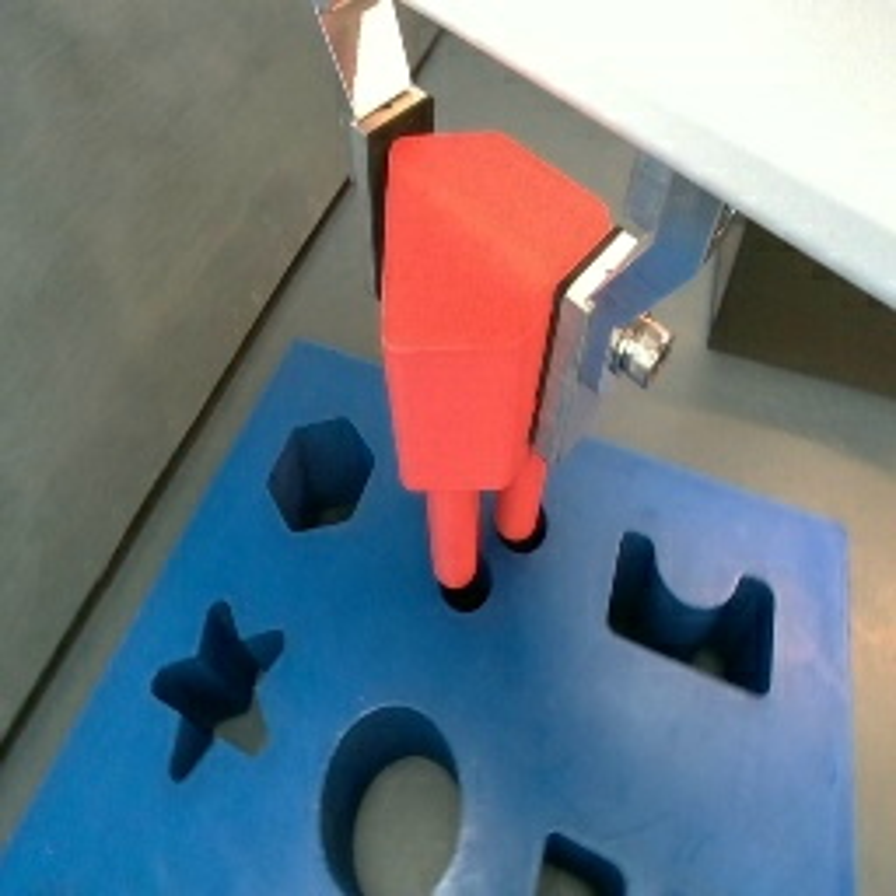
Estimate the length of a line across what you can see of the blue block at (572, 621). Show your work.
Real size ≈ 23.9 cm
Edge pixels: (138, 621), (845, 621)
Size in pixels = 845 - 138 = 707 px
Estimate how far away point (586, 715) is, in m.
0.168
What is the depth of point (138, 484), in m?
0.274
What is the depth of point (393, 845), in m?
0.199
